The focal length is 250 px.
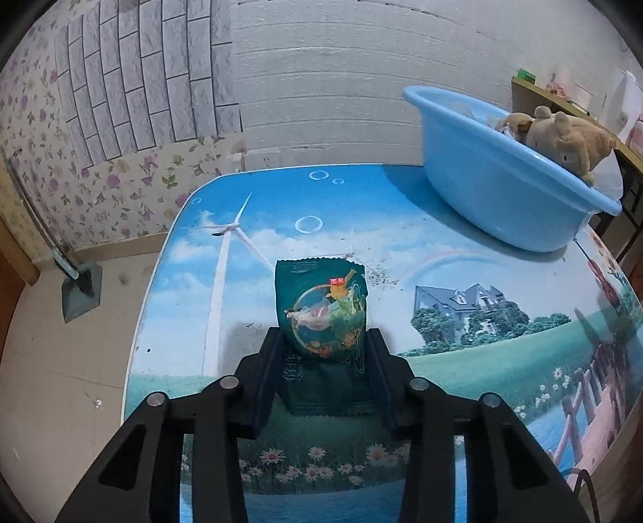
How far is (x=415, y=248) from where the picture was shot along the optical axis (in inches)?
6.94

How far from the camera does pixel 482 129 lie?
11.2 cm

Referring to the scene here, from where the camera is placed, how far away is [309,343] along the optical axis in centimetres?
10.2

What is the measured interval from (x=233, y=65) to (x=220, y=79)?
51mm

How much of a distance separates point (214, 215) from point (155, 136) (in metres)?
0.66

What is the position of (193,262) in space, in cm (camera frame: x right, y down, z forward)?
(-9.3, 0.0, 16.7)

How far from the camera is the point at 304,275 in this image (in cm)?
11.1

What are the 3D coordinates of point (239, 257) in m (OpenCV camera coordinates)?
(-0.057, -0.003, 0.170)

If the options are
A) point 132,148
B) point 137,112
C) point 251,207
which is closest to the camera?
point 251,207

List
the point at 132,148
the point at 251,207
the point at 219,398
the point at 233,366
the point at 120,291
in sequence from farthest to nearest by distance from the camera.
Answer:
the point at 120,291
the point at 132,148
the point at 251,207
the point at 233,366
the point at 219,398

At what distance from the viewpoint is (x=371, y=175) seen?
0.822 ft

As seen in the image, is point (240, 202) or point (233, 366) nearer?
point (233, 366)

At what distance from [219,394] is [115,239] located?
1171 millimetres

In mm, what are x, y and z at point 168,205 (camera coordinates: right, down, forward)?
(-554, -208, 778)

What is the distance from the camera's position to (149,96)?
0.48 metres

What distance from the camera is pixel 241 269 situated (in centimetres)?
16.2

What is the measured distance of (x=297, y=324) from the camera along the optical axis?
102 mm

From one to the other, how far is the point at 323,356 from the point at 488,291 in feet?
0.42

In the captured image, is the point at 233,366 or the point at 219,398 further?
the point at 233,366

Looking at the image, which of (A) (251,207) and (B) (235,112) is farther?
(B) (235,112)

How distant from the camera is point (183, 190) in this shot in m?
0.75

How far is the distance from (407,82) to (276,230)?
0.68m

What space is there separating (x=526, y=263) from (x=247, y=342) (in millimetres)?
229
